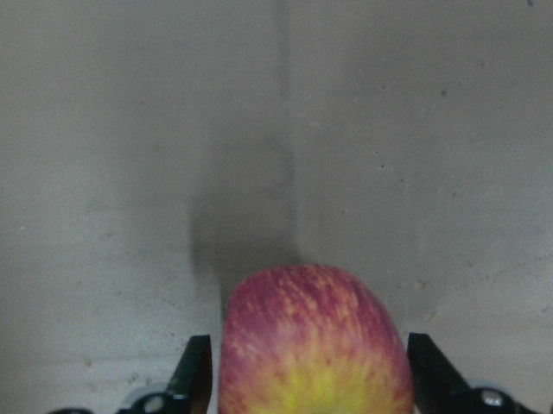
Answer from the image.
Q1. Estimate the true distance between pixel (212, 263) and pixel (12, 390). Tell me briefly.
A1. 0.098 meters or so.

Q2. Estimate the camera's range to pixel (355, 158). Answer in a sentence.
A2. I'd estimate 0.157 meters.

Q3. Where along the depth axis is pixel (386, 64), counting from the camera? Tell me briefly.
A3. Roughly 0.153 meters.

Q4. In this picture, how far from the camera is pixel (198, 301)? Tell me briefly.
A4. 0.161 meters.

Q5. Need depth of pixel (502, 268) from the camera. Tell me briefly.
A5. Maybe 0.165 meters.

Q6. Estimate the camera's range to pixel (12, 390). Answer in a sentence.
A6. It's roughly 0.163 meters from the lens.

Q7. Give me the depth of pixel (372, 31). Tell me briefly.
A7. Roughly 0.151 meters from the viewpoint.

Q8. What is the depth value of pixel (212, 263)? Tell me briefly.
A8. Close to 0.160 meters.

